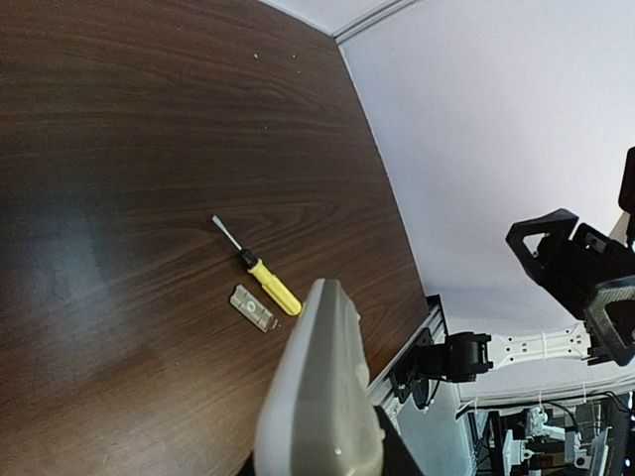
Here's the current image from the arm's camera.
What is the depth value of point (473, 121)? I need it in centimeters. Approximately 64.8 cm.
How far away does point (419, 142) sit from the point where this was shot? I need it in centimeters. Estimated at 72.5 cm.
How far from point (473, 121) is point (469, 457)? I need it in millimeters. That's roughly 894 mm.
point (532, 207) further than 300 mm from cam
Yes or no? yes
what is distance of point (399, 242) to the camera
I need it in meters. 0.683 m from the camera.
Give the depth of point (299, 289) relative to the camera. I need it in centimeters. Roughly 41.4 cm.
